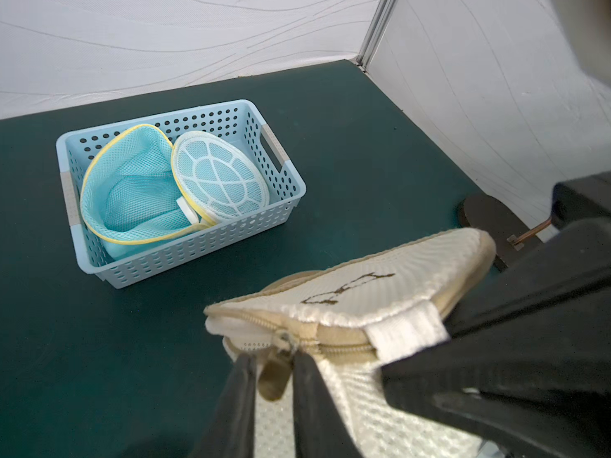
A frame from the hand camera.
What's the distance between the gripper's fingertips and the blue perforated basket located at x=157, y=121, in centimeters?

The gap is 42.5cm.

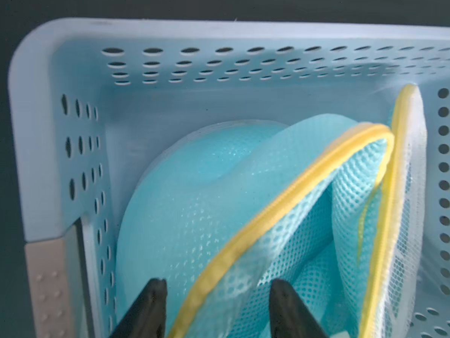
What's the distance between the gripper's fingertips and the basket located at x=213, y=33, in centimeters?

The gap is 9.1cm.

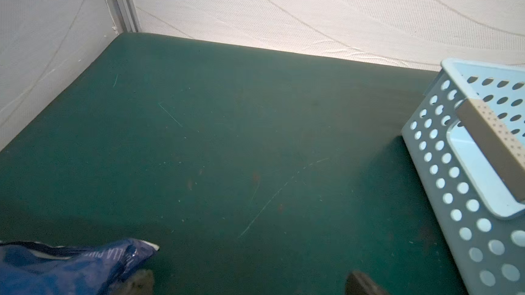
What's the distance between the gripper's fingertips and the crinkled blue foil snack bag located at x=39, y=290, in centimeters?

The gap is 9.8cm.

